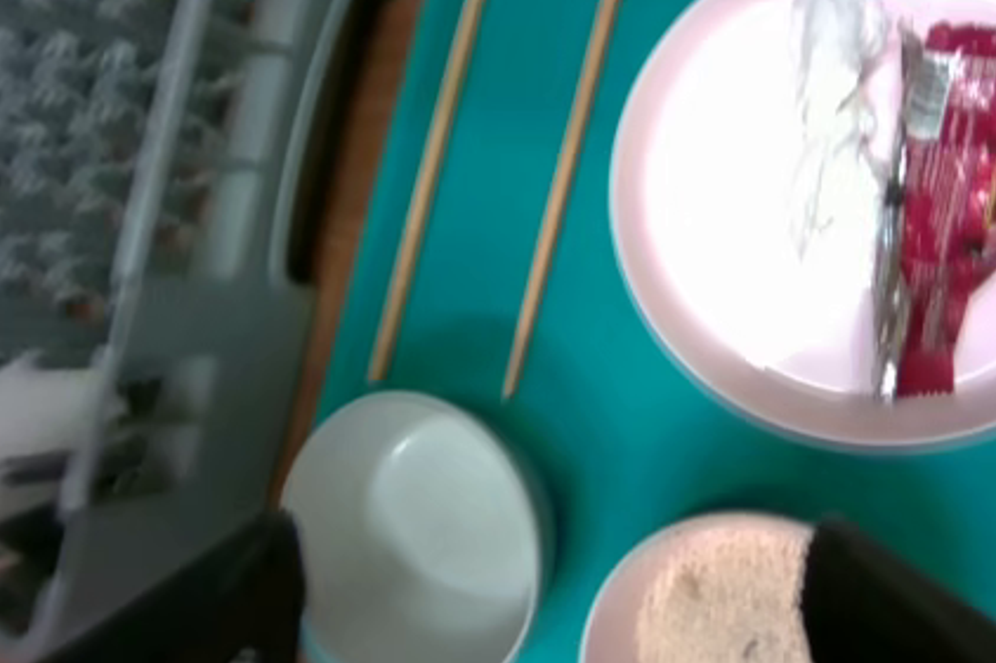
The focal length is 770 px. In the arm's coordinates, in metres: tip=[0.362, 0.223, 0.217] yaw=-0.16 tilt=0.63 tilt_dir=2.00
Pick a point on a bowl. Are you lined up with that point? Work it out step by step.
Bowl: at (758, 319)
Where the gripper would land, going straight down: (756, 412)
Error right in the image: about -0.001 m
Error up in the image: about 0.033 m
Image right, in the arm's axes = (cos(yaw), sin(yaw)) = (cos(-0.16), sin(-0.16)) = (0.987, -0.159)
Image up, in the arm's axes = (-sin(yaw), cos(yaw)) = (0.159, 0.987)
Move = error right * image right + error up * image up = -0.001 * (0.987, -0.159) + 0.033 * (0.159, 0.987) = (0.004, 0.033) m
New position = tip + move = (0.362, 0.223) + (0.004, 0.033) = (0.366, 0.256) m
Length of the move = sqrt(0.004^2 + 0.033^2) = 0.033 m
Lined up (within 0.02 m)? 0.033 >= 0.02, so no
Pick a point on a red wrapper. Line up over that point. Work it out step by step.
Red wrapper: at (994, 119)
Where the gripper would land, going straight down: (756, 412)
Error right in the image: about 0.079 m
Error up in the image: about 0.099 m
Image right, in the arm's axes = (cos(yaw), sin(yaw)) = (cos(-0.16), sin(-0.16)) = (0.987, -0.159)
Image up, in the arm's axes = (-sin(yaw), cos(yaw)) = (0.159, 0.987)
Move = error right * image right + error up * image up = 0.079 * (0.987, -0.159) + 0.099 * (0.159, 0.987) = (0.094, 0.085) m
New position = tip + move = (0.362, 0.223) + (0.094, 0.085) = (0.456, 0.308) m
Length of the move = sqrt(0.094^2 + 0.085^2) = 0.127 m
Already lined up (within 0.02 m)? 0.127 >= 0.02, so no
